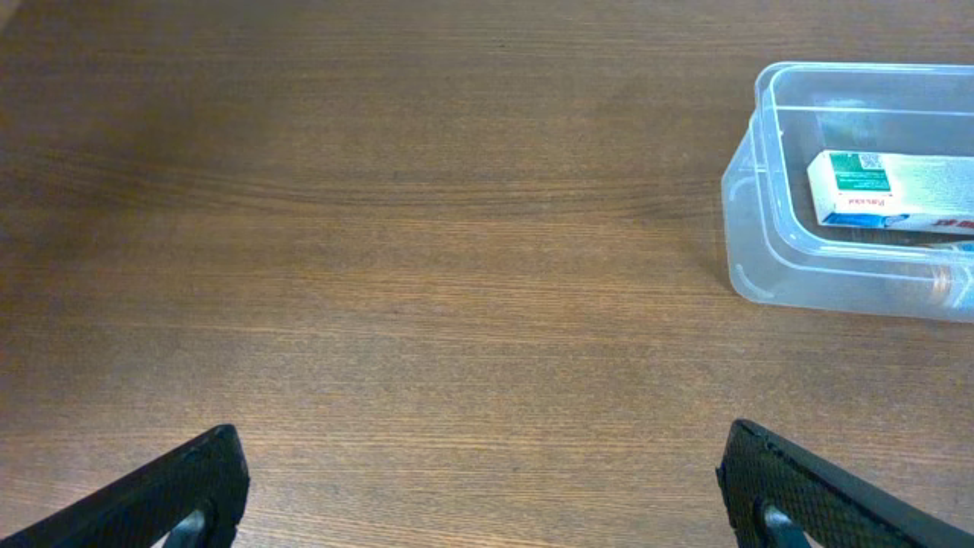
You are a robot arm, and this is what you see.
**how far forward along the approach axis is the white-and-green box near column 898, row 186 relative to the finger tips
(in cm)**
26.4 centimetres

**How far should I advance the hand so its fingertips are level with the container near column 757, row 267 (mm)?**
216 millimetres

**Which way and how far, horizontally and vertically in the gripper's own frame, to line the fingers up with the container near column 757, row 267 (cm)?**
Right by 17.3 centimetres and down by 6.2 centimetres

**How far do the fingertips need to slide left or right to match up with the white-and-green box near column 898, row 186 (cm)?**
Right by 28.6 centimetres

